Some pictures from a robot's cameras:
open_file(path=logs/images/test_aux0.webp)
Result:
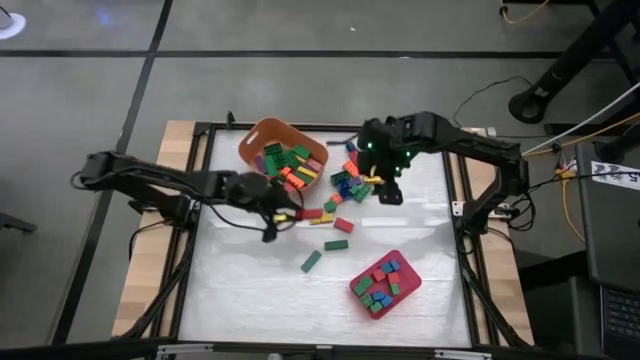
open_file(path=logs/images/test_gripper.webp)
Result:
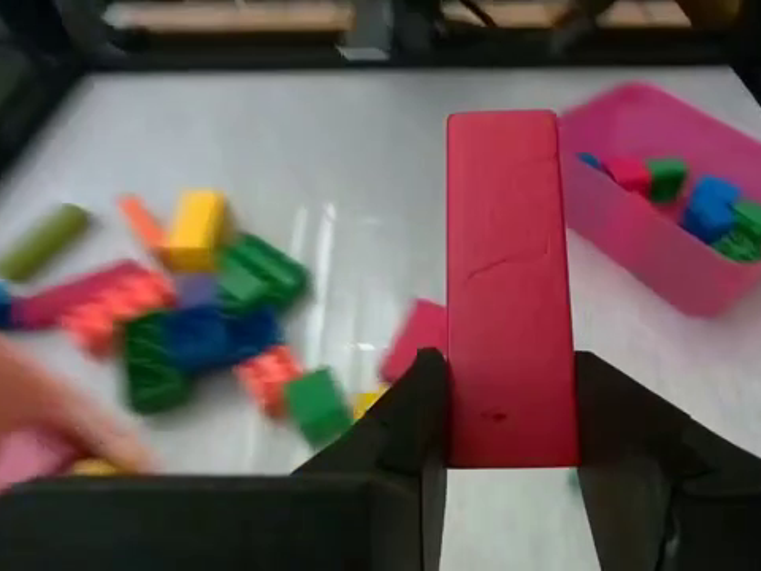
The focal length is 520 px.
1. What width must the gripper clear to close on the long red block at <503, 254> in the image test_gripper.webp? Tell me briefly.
roughly 0.024 meters
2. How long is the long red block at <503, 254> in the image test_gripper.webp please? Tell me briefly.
It measures roughly 0.074 meters.
